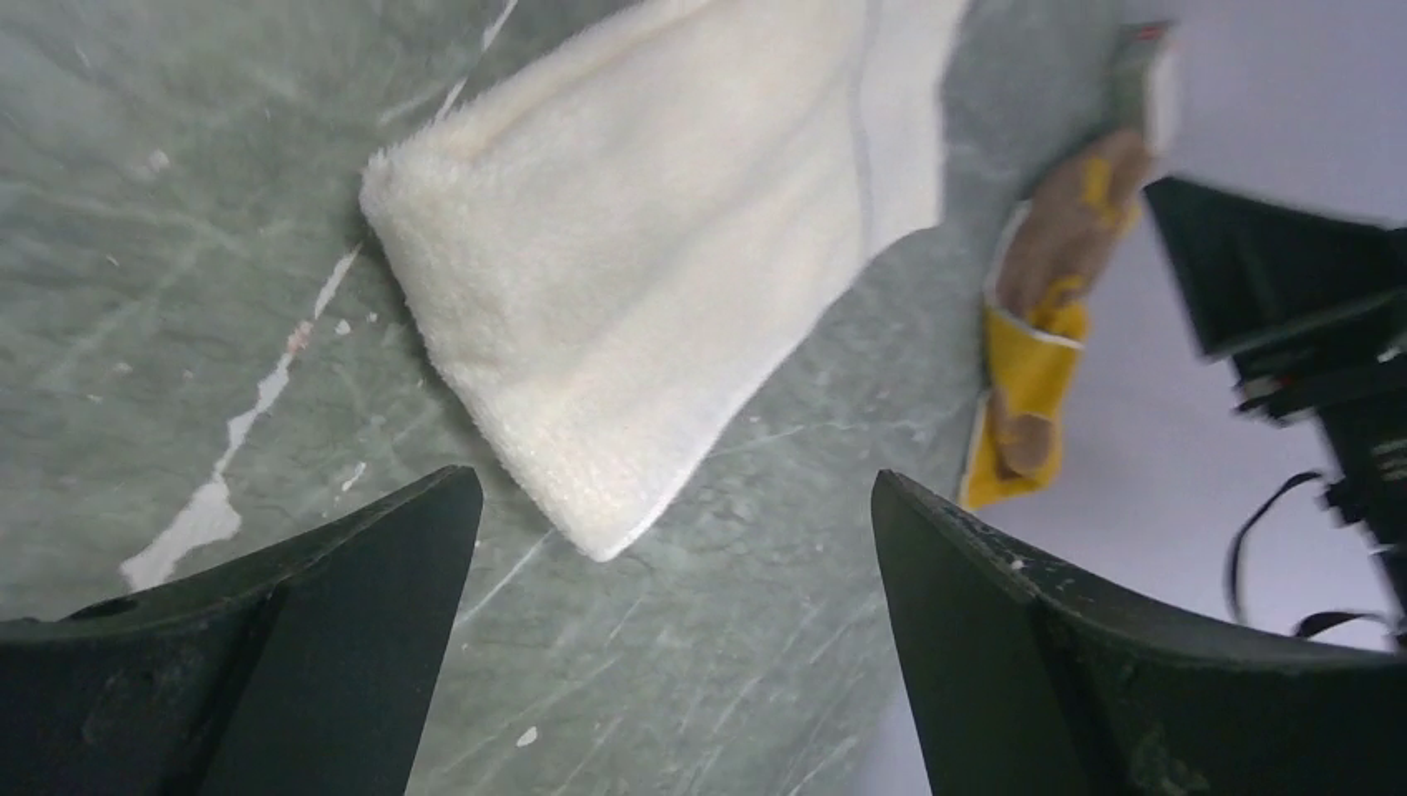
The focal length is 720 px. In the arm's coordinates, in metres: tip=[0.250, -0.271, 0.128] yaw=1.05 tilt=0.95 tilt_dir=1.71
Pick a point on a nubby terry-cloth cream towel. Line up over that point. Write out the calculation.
Nubby terry-cloth cream towel: pixel (632, 216)
Where the gripper would land: (401, 364)
Error right in the picture ≈ 0.077 m
Error up in the picture ≈ 0.041 m
Picture right, in the arm's axes = (cos(yaw), sin(yaw)) = (cos(1.05), sin(1.05)) = (0.498, 0.867)
Picture up, in the arm's axes = (-sin(yaw), cos(yaw)) = (-0.867, 0.498)
Move = error right × picture right + error up × picture up = 0.077 × (0.498, 0.867) + 0.041 × (-0.867, 0.498) = (0.003, 0.087) m
Goal = tip + move = (0.250, -0.271) + (0.003, 0.087) = (0.253, -0.184) m
Distance to move = √(0.003² + 0.087²) = 0.087 m
Already lined up (within 0.02 m)? 0.087 ≥ 0.02, so no
